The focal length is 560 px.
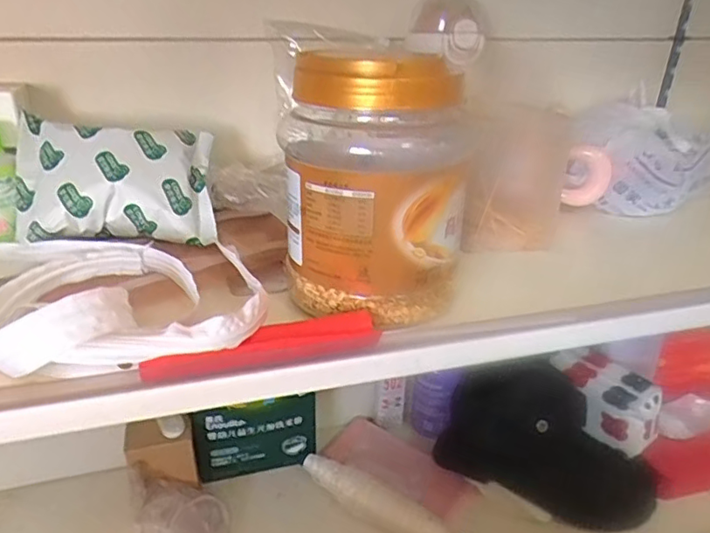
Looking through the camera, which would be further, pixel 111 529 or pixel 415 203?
pixel 111 529

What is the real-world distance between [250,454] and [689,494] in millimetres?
525

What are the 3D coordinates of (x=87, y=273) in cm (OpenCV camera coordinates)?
(-19.5, 0.5, 41.0)

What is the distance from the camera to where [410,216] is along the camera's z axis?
0.343m

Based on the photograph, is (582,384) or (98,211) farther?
(582,384)

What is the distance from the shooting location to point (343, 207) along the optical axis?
0.347m

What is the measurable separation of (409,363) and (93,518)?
48.1 cm

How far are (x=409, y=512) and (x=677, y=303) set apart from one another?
35.3cm

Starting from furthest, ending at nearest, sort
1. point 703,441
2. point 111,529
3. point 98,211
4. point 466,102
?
point 703,441 > point 111,529 > point 466,102 > point 98,211

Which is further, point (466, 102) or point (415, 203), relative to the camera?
point (466, 102)

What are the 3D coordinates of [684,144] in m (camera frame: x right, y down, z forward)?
(0.330, -0.122, 0.562)

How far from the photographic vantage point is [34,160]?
44.6 cm

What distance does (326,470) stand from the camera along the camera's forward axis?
65.1 cm

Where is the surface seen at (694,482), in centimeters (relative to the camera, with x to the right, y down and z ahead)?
(41.1, 26.1, 67.8)

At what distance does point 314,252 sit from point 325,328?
0.054 m

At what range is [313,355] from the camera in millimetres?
343

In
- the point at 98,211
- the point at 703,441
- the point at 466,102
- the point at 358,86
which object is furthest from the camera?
the point at 703,441

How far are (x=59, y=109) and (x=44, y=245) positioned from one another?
0.515 feet

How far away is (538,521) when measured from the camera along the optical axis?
0.618 m

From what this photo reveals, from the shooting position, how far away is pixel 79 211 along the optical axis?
1.403 feet

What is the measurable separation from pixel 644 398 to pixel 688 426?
128 millimetres

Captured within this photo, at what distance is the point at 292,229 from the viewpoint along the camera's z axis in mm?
387

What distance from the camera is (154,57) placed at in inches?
21.59
